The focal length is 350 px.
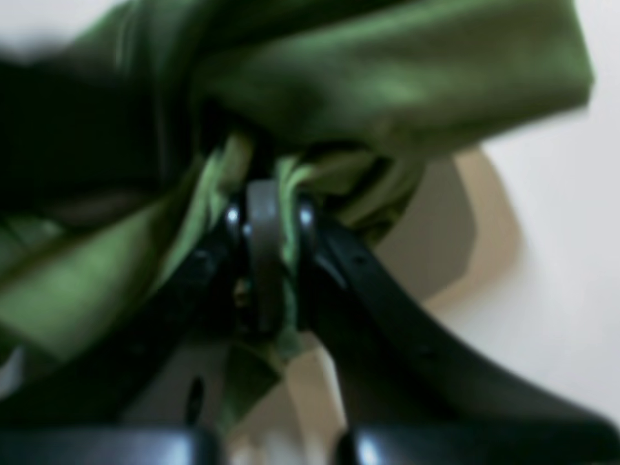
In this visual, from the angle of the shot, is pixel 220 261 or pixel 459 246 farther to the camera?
pixel 459 246

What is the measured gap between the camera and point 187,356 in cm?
6.5

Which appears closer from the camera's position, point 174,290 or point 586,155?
point 174,290

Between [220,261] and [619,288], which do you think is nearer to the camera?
[220,261]

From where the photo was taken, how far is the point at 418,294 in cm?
16.1

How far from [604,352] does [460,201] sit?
8.4cm

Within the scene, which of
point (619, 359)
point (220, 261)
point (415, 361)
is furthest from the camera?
point (619, 359)

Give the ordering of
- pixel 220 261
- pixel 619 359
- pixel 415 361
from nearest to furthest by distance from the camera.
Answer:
pixel 415 361 → pixel 220 261 → pixel 619 359

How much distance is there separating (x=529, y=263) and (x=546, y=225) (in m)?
0.021

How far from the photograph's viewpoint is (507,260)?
166mm

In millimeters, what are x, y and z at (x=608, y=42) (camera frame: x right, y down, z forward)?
(159, -102, 200)

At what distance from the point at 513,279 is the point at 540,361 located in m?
0.035

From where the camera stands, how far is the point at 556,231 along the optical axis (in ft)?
0.557

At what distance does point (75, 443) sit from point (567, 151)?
218mm

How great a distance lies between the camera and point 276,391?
14.7 centimetres

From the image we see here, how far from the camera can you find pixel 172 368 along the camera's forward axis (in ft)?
0.188

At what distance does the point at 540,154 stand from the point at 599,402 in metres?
0.111

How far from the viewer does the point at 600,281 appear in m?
0.164

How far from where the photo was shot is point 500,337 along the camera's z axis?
0.513ft

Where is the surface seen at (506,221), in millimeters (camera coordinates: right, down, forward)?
(90, -5, 171)

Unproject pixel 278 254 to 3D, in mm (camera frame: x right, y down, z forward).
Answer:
(-9, 6, 93)

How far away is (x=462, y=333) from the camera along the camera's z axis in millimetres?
157
